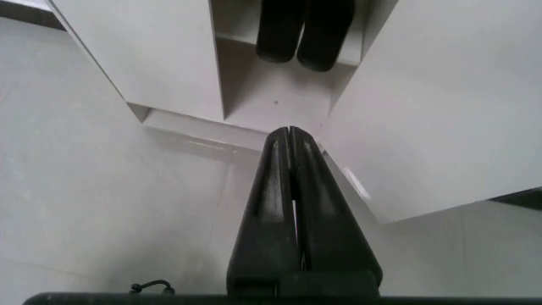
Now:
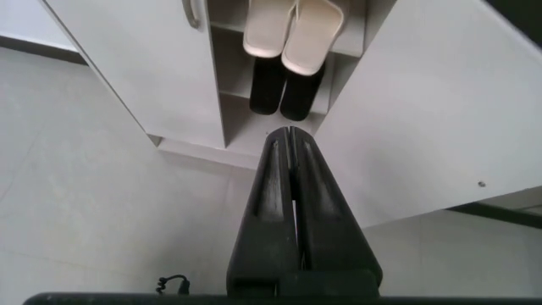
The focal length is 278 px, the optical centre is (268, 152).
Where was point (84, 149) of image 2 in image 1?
[55, 126]
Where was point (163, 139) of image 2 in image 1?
[149, 112]
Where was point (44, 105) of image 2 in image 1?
[11, 75]
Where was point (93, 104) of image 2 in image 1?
[69, 75]
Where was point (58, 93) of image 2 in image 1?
[27, 62]
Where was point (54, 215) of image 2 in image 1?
[13, 203]
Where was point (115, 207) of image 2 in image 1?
[89, 193]
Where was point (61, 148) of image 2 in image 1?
[28, 125]
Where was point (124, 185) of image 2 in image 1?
[101, 167]
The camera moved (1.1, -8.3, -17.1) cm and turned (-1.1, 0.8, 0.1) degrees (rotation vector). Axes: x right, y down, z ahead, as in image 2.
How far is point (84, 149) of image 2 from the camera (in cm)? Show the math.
In image 1: (55, 126)
Lens distortion: small
Without the rotation = (55, 126) rotated by (1.1, -0.8, -0.1) degrees = (48, 121)
Shift in x = 48 - 84 = -36 px
Pixels from centre = 48 - 268 = -220 px
Depth = (focal length * move right - pixels from centre * move ahead) / shift = (278 * 1.1 - (-220) * (-17.1)) / (-36) = (305.8 - 3762) / (-36) = -3456.2 / (-36) = 96.0 cm
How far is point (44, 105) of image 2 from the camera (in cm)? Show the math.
In image 1: (11, 75)
Lens distortion: small
Without the rotation = (11, 75) rotated by (1.1, -0.8, -0.1) degrees = (2, 69)
Shift in x = 2 - 44 = -42 px
Pixels from centre = 2 - 268 = -266 px
Depth = (focal length * move right - pixels from centre * move ahead) / shift = (278 * 1.1 - (-266) * (-17.1)) / (-42) = (305.8 - 4548.6) / (-42) = -4242.8 / (-42) = 101.0 cm
